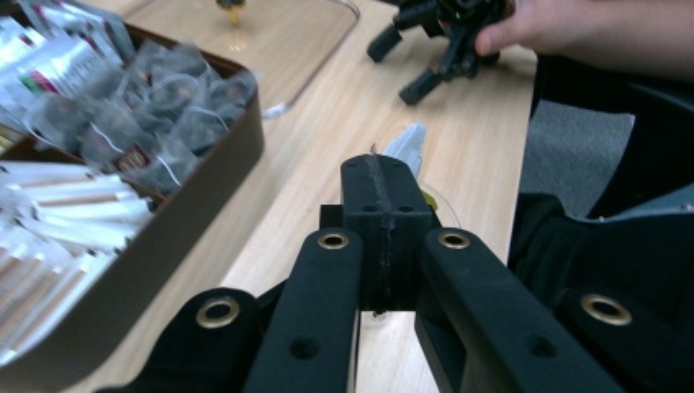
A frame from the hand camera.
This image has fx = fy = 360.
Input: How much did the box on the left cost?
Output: The photo can't tell.
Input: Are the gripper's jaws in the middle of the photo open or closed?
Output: The gripper's jaws are closed together.
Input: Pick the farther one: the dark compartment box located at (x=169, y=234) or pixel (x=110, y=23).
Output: pixel (x=110, y=23)
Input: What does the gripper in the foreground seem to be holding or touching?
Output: It may be pinching something thin and clear, possibly plastic, but its jaws hide most of it.
